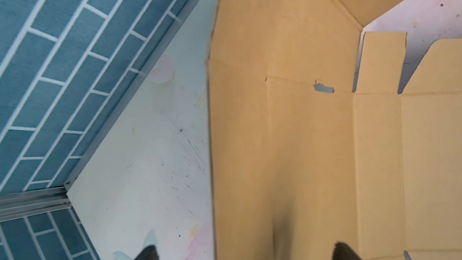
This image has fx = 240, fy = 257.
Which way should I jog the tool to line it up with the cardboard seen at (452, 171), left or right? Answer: right
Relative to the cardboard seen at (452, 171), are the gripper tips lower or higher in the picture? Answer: lower
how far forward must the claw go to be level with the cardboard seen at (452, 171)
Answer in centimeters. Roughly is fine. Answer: about 12 centimeters
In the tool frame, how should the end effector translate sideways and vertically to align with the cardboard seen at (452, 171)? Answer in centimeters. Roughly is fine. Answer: right by 20 centimeters, then down by 6 centimeters
